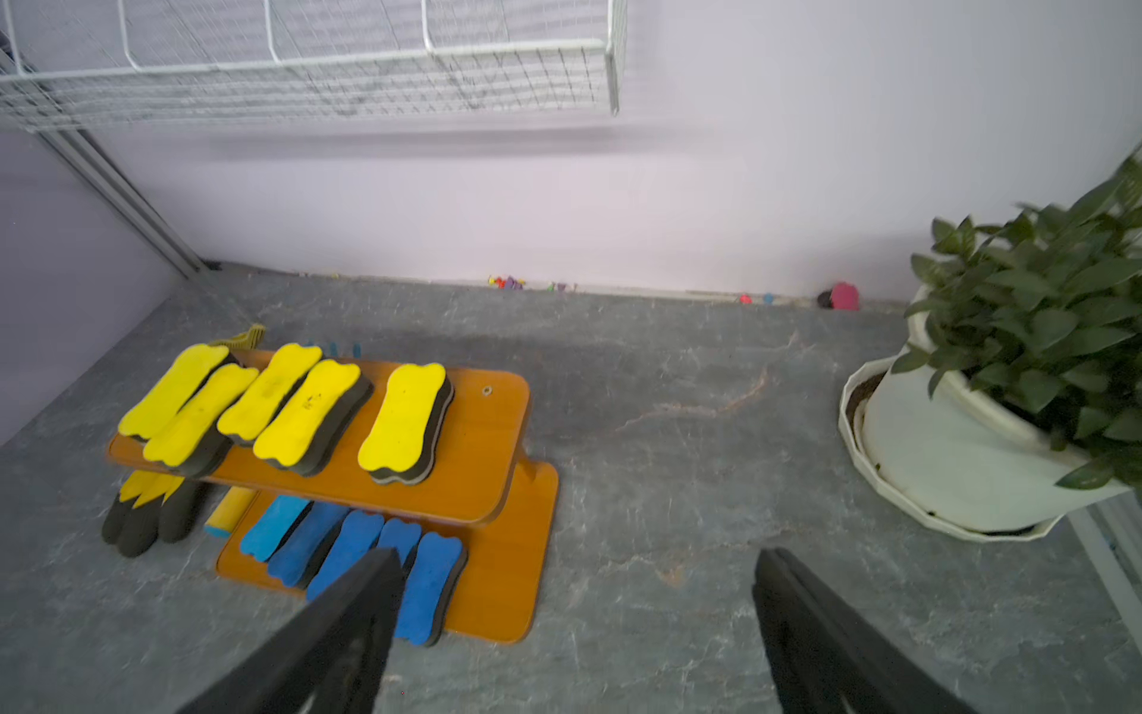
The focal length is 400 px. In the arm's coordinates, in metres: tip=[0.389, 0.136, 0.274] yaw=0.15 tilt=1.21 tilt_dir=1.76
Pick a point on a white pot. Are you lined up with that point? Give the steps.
White pot: at (963, 469)
Where the gripper would land if lowered vertically: (613, 686)
Offset right in the picture ≈ 0.249 m
Offset up in the picture ≈ 0.103 m
Picture right, in the arm's axes = (cos(yaw), sin(yaw)) = (cos(0.15), sin(0.15)) = (0.989, 0.149)
Picture up, in the arm's axes = (-sin(yaw), cos(yaw)) = (-0.149, 0.989)
Move = offset right × picture right + offset up × picture up = 0.249 × (0.989, 0.149) + 0.103 × (-0.149, 0.989) = (0.231, 0.139) m
New position = tip + move = (0.389, 0.136) + (0.231, 0.139) = (0.620, 0.275) m
Distance to move = √(0.231² + 0.139²) = 0.270 m
Lined up (within 0.02 m)? 0.270 ≥ 0.02, so no
